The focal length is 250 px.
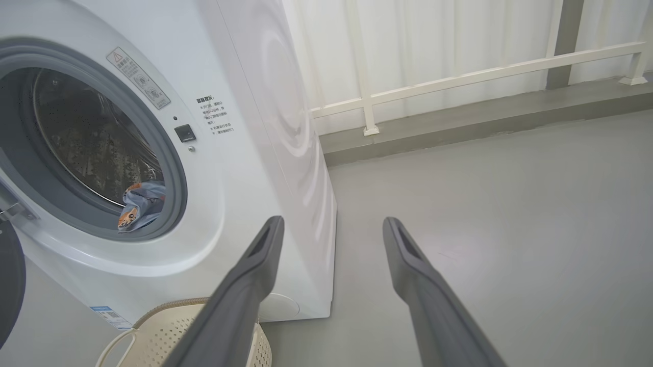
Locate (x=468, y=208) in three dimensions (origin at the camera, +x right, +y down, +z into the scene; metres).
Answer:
(0.434, 0.015, 0.756)

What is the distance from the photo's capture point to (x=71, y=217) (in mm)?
456

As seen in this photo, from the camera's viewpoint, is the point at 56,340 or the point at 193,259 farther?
the point at 56,340

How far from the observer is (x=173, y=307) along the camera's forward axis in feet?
1.779

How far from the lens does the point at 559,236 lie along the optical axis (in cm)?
59.2

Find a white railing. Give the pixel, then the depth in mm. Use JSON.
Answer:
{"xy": [460, 81], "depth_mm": 1089}

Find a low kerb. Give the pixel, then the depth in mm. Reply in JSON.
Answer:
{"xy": [484, 122], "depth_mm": 1036}

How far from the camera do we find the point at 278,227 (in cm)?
10.0

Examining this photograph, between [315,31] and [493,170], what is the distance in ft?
2.941

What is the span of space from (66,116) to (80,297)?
16.59 inches

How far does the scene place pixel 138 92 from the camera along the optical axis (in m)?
0.318

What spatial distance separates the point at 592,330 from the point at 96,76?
2.865 ft

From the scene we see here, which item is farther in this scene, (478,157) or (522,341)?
(478,157)

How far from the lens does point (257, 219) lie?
15.68 inches

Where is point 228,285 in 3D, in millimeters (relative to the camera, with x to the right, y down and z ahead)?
(-29, 25, 75)

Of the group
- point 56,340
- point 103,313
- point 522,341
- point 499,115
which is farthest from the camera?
point 499,115

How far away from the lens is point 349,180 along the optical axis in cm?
106.6

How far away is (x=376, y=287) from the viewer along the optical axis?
619 mm

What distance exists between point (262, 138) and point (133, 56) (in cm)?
17.5
